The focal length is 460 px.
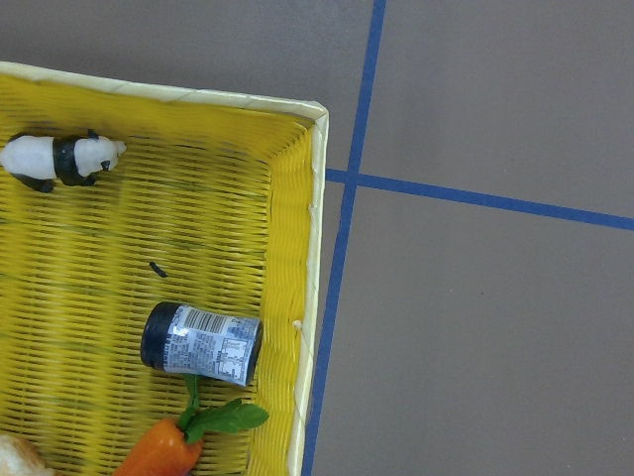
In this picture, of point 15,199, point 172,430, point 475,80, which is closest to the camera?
point 172,430

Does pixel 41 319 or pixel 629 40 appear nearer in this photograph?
pixel 41 319

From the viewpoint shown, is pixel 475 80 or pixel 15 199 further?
pixel 475 80

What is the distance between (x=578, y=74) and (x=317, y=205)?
0.268 m

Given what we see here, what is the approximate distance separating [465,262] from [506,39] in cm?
19.2

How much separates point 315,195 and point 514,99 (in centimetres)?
20.8

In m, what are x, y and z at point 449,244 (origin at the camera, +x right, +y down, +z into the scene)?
(0.111, 0.007, 0.383)

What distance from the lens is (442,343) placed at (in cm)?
38.3

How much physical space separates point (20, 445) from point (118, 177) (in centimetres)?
20.9

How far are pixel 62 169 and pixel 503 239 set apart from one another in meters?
0.345

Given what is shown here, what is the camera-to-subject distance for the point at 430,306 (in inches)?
15.05

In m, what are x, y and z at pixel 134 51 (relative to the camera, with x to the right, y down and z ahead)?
(-0.146, -0.148, 0.365)

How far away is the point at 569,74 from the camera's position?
390 millimetres

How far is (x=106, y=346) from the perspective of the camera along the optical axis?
14.07 inches

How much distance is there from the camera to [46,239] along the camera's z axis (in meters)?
0.354

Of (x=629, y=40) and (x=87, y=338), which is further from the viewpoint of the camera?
(x=629, y=40)

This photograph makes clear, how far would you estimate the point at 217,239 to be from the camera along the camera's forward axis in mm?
360

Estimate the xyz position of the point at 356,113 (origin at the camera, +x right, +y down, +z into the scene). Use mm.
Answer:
(32, -101, 377)

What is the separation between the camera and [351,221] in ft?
1.236

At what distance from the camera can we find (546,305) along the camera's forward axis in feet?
1.279

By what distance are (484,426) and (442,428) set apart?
0.121ft

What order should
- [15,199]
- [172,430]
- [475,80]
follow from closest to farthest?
1. [172,430]
2. [15,199]
3. [475,80]

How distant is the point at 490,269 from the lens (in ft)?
1.267
